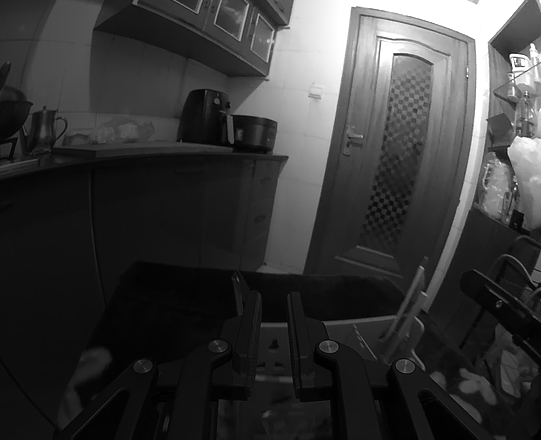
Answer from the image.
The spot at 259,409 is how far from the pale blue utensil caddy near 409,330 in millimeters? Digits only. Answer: 175
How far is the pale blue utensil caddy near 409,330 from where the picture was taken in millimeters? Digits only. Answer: 215
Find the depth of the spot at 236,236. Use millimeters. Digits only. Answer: 1265
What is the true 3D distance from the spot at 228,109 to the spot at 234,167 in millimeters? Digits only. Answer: 338
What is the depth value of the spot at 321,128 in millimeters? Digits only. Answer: 1428
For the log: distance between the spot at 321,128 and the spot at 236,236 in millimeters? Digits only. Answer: 827
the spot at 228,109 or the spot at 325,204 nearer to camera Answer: spot at 228,109
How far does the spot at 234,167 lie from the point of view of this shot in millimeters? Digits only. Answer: 1057
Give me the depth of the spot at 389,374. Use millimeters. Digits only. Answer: 60
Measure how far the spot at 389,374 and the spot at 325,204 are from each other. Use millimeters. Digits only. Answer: 1495
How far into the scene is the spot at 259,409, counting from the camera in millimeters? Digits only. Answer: 143
